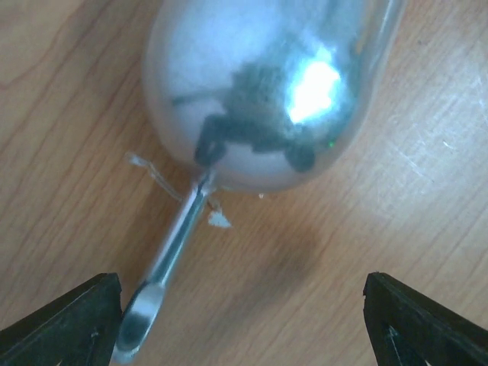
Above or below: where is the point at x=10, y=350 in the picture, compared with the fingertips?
The point at x=10, y=350 appears below the fingertips in the picture.
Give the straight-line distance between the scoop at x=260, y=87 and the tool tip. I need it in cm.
Close to 6.4cm.
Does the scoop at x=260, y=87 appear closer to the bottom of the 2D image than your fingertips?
No.
